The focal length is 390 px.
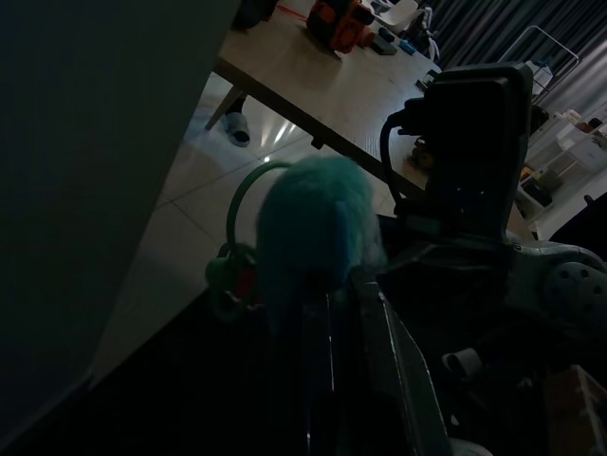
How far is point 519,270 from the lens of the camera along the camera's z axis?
0.233 meters

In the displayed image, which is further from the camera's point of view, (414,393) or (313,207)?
(313,207)

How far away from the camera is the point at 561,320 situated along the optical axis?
24.0 centimetres

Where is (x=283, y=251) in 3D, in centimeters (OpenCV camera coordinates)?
(-0.7, 0.7, 10.6)

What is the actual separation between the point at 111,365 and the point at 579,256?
2.950 ft

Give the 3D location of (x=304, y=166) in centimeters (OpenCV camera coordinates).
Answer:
(-0.1, -1.7, 11.5)

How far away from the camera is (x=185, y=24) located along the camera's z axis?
294mm

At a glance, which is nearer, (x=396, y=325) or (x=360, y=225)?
(x=396, y=325)

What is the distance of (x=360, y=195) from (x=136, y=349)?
0.935 m

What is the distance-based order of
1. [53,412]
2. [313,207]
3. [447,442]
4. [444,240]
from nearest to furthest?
[447,442]
[313,207]
[444,240]
[53,412]

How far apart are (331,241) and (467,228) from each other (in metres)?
0.125

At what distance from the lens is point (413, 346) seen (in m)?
0.073

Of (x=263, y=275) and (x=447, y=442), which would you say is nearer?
(x=447, y=442)

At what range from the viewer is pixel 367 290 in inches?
3.42

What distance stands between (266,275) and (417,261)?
80 mm

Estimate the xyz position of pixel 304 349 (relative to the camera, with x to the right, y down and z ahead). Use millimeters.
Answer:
(-1, 23, 72)

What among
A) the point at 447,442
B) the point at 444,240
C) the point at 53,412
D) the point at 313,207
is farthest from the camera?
the point at 53,412

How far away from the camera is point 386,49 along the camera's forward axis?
96.0 centimetres

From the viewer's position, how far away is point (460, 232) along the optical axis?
19.5 centimetres

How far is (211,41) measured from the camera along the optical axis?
1.107ft

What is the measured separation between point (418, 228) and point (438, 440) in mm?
137

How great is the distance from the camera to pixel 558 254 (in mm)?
240

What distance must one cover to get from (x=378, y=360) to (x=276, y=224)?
52mm
